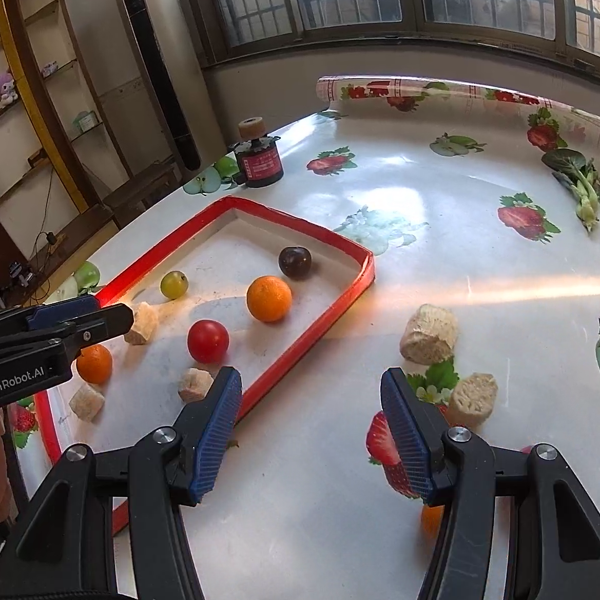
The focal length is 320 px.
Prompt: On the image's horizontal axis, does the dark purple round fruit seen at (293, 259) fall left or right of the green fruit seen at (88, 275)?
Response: right

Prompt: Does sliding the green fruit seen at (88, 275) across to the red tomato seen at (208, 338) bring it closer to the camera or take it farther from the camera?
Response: closer

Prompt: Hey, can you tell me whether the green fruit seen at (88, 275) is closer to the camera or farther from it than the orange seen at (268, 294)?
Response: farther

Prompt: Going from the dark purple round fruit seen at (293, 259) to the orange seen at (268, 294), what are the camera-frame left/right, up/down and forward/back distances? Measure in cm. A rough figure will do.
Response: left: 2 centimetres, down: 3 centimetres, back: 3 centimetres

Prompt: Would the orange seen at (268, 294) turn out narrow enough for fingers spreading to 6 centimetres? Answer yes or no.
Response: yes

